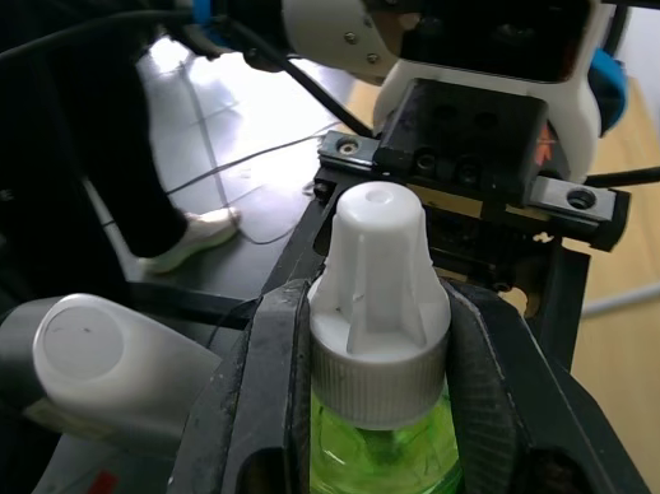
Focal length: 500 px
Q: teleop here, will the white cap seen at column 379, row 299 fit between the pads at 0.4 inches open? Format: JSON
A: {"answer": false}
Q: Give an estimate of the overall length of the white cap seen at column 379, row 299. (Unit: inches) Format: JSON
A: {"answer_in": 1.7}
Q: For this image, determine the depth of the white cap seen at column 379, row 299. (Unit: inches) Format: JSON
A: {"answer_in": 3.2}
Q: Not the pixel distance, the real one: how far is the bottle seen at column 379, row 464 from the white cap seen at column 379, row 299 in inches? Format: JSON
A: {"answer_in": 1.8}
